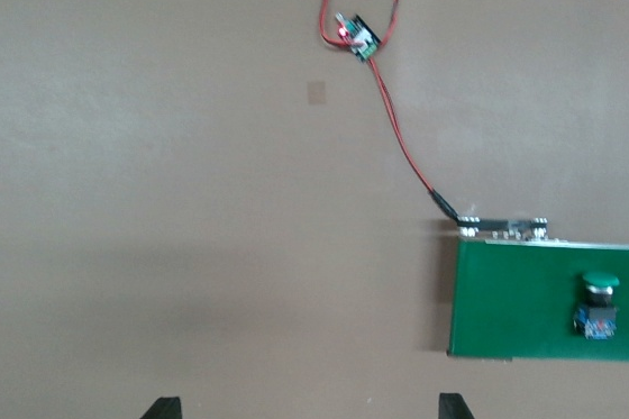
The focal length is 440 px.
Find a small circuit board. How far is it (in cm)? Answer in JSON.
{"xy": [355, 33], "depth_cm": 55.4}
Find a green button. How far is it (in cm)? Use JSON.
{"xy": [600, 280], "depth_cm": 52.9}
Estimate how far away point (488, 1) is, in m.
0.555
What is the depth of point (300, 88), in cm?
57.1
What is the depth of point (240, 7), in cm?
55.7
